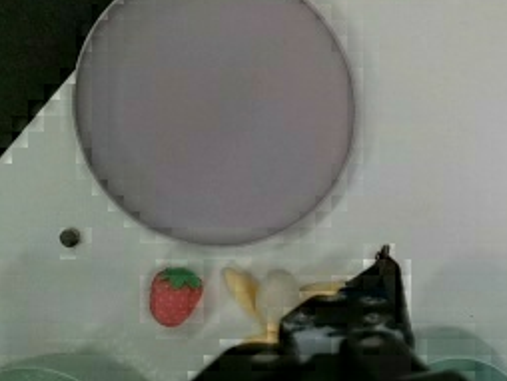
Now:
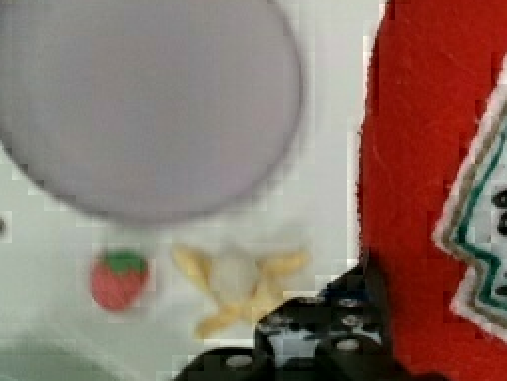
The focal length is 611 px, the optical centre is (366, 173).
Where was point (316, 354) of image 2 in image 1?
on the gripper
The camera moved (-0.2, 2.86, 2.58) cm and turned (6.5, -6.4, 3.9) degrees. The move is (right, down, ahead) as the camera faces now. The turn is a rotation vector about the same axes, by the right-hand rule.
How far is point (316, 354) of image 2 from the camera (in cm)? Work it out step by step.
Same point in image 1: it moves with the camera, so can't triangulate
Estimated depth ≈ 10.8 cm
